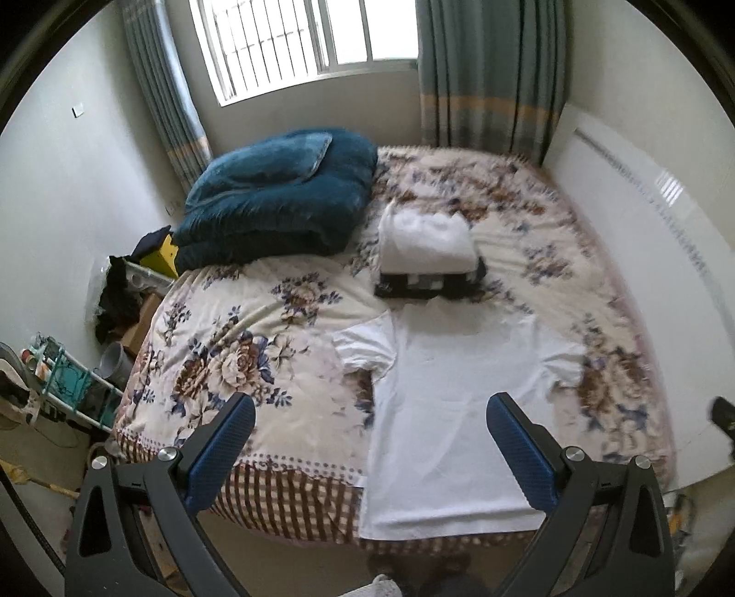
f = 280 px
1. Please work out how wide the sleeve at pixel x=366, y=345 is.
About 162 millimeters across.
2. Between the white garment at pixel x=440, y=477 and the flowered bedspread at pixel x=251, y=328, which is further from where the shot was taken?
The flowered bedspread is more distant.
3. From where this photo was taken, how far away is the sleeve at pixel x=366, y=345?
Around 801 millimeters.
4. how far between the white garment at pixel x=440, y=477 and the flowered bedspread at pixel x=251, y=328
Just about 755 millimeters.
